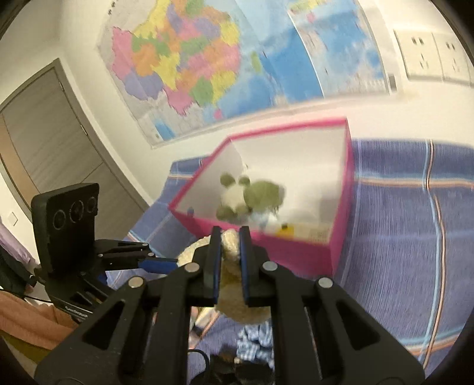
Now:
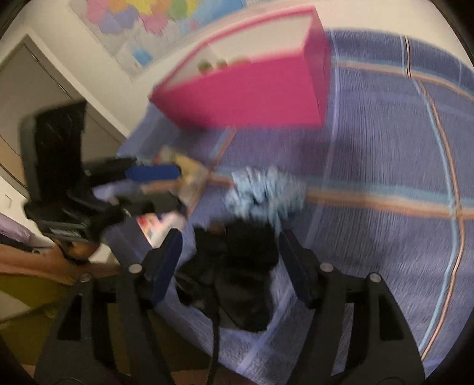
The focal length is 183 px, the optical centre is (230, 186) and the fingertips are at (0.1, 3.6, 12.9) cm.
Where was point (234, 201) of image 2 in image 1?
[243, 346]
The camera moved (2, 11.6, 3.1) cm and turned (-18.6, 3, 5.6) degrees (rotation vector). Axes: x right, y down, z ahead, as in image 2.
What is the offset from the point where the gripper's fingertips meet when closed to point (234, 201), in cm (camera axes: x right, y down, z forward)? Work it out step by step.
In image 1: (243, 346)
Lens distortion: too large to triangulate
Depth ≈ 19.1 cm
Right of the camera = (x − centre x) × depth / focal length = (234 − 230) × 19.1 / 183 = 0.4 cm
Down from the camera = (y − centre y) × depth / focal length = (201 − 186) × 19.1 / 183 = 1.6 cm
From the fingertips = (right, down, depth) − fingertips = (0.4, 1.6, 19.1) − (0.1, 3.6, 12.9) = (0.3, -2.0, 6.2) cm
Would the fingertips close on that exact spot? no
